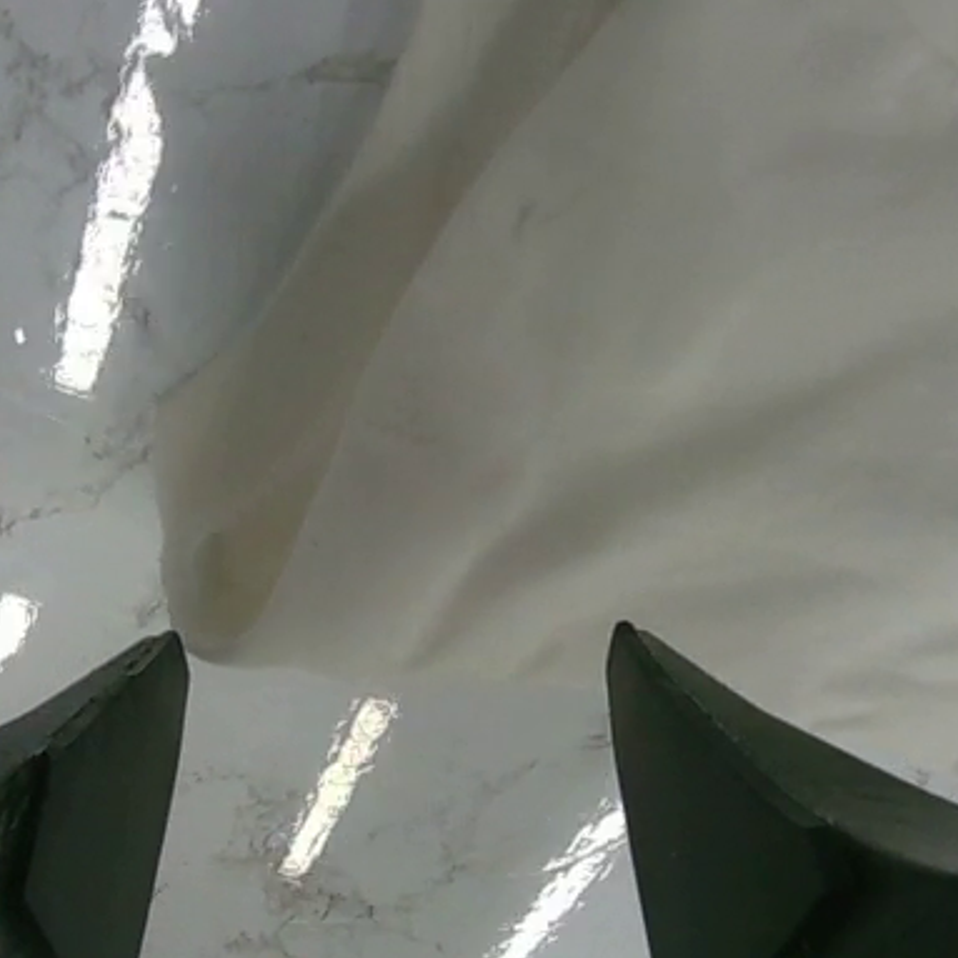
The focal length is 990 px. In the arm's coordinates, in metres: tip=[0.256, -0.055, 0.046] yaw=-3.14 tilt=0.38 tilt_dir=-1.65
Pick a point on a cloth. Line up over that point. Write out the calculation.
Cloth: at (729, 308)
Going straight down, the gripper lands at: (386, 546)
Gap right in the picture ≈ 0.057 m
Gap up in the picture ≈ 0.043 m
Picture right, in the arm's axes = (cos(yaw), sin(yaw)) = (cos(-3.14), sin(-3.14)) = (-1.000, -0.002)
Picture up, in the arm's axes = (-sin(yaw), cos(yaw)) = (0.002, -1.000)
Move = gap right · picture right + gap up · picture up = 0.057 · (-1.000, -0.002) + 0.043 · (0.002, -1.000) = (-0.057, -0.043) m
Goal = tip + move = (0.256, -0.055) + (-0.057, -0.043) = (0.199, -0.098) m
Length of the move = √((-0.057)² + (-0.043)²) = 0.071 m
Lined up before moving (within 0.02 m)? 0.071 ≥ 0.02, so no
